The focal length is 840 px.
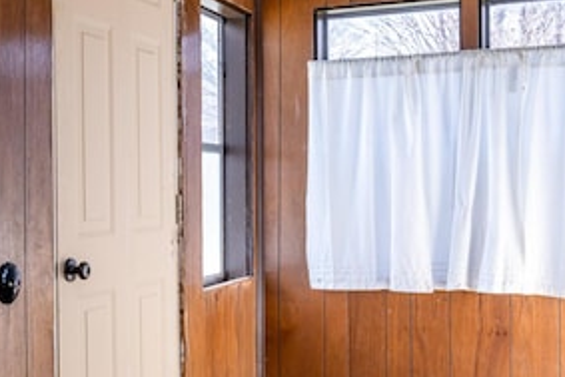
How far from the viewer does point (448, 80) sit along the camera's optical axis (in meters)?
3.57

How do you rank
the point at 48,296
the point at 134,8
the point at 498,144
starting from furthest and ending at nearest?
the point at 498,144, the point at 134,8, the point at 48,296

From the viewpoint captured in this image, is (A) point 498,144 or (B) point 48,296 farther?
(A) point 498,144

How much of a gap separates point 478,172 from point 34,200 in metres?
1.95

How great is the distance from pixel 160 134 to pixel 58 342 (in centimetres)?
89

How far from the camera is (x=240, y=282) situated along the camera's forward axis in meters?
3.70

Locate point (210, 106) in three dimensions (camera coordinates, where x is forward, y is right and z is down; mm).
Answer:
(3680, -320, -362)

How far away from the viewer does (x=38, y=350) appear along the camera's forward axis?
2.31m

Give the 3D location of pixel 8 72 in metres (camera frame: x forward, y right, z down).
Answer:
(2.15, -0.72, -0.30)

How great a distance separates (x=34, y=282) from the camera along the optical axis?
228cm

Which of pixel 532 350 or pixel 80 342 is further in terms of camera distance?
pixel 532 350

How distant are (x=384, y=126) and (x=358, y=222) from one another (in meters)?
0.43

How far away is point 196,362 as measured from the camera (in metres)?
3.28

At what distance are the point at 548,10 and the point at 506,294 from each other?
3.91 feet

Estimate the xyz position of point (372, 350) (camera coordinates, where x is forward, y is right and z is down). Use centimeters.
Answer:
(376, 39, 71)

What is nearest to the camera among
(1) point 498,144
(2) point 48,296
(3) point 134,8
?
(2) point 48,296

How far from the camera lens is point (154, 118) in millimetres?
2967

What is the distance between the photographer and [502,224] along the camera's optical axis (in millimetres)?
3493

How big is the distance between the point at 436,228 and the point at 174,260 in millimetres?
1177

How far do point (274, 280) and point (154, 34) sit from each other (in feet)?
4.65

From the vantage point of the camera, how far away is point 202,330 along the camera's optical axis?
3.33m

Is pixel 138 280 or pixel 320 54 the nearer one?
pixel 138 280

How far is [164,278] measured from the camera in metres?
3.04
